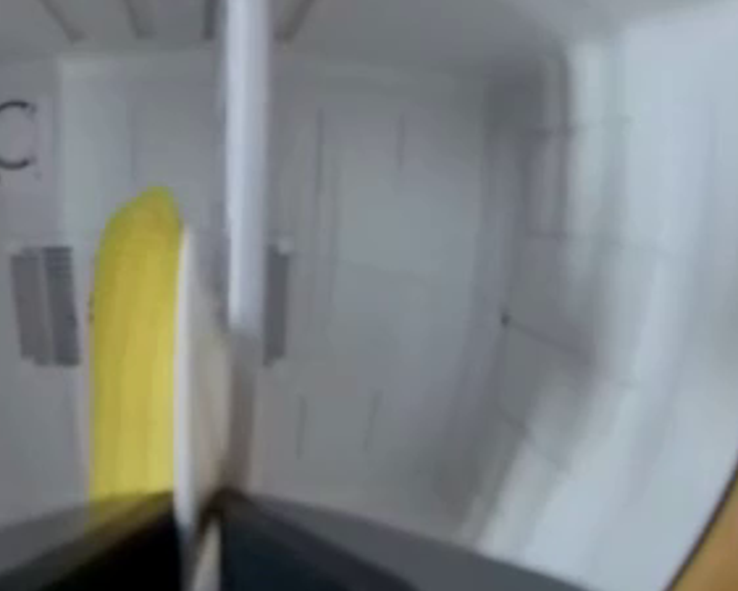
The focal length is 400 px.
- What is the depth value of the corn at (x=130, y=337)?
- 0.105 m
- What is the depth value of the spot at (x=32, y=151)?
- 0.172 m
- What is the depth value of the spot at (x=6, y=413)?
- 0.193 m
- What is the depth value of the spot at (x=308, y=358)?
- 0.279 m
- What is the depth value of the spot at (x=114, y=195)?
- 0.201 m
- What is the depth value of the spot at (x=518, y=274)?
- 0.284 m
